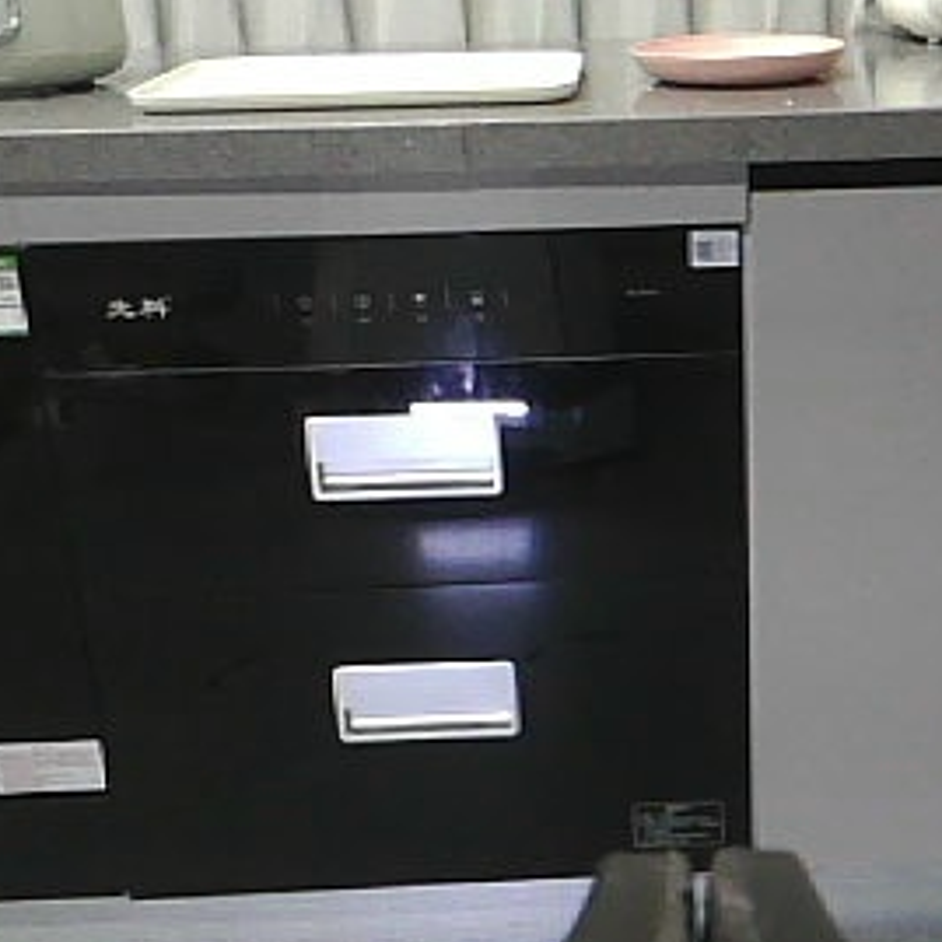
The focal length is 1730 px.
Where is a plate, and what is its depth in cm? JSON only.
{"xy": [754, 50], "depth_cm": 159.3}
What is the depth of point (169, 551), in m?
1.510
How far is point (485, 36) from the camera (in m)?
1.975
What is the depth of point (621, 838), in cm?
164.1
